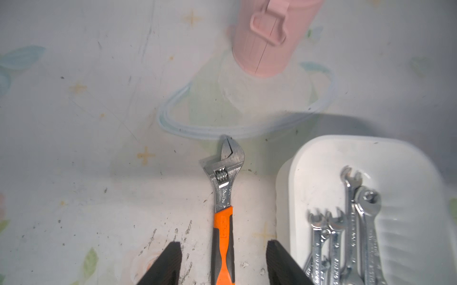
> Please tell me how far I should go up or down in the gripper's frame to center on the pink pen cup located at column 264, row 37. Report lengths in meters.
0.114 metres up
> lateral delta fingertips to the orange-handled adjustable wrench located at column 222, row 234
Report lengths in meters.
0.002 metres left
> How far past the fingertips, in the pointing direction, is the pink pen cup located at column 264, row 37? Report lengths in meters.
0.151 metres
> Tell me the sideways offset of the pink pen cup located at column 264, row 37 relative to the end effector. Report lengths in meters.
0.045 metres right
